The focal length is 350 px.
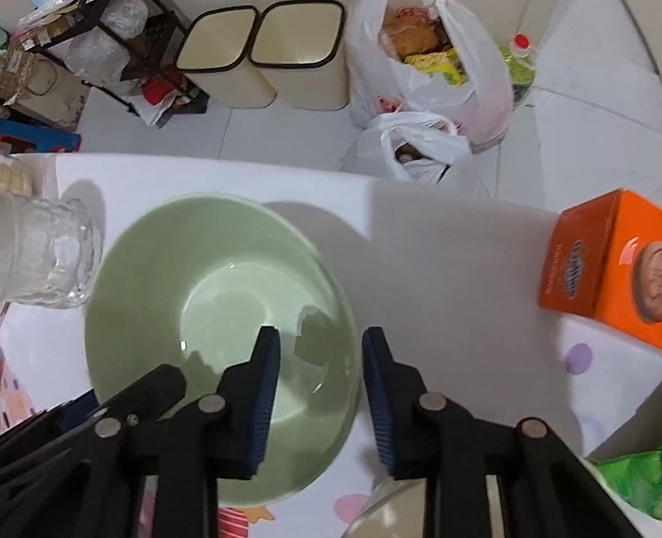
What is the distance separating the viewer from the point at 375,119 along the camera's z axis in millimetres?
582

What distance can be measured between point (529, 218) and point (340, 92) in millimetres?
778

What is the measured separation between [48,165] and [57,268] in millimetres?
126

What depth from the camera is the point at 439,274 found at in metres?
0.151

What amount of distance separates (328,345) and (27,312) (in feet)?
0.893

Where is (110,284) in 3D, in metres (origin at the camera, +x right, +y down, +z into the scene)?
(-0.092, 0.008, 0.125)

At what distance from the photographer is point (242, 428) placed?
0.247 ft

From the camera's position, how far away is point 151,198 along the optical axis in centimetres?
18.5

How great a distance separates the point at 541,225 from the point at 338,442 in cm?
12.9

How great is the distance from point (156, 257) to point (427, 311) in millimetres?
122

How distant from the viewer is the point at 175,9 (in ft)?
2.271

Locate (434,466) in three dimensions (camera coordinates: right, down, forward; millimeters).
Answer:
(23, 44, 65)

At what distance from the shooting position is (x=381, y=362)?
3.90 inches

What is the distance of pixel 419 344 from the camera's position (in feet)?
0.499

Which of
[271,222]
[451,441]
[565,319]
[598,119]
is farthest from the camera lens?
[598,119]

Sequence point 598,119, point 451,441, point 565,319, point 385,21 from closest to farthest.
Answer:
point 451,441 < point 565,319 < point 385,21 < point 598,119

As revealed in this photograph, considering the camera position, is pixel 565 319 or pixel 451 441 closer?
pixel 451 441

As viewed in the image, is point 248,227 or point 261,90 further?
point 261,90

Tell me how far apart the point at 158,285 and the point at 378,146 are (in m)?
0.508

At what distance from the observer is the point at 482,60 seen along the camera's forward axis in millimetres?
500

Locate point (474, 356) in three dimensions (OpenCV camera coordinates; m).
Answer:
(0.066, 0.041, 0.146)

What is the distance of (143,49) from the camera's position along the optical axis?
643 millimetres

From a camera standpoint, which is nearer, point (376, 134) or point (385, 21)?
point (376, 134)
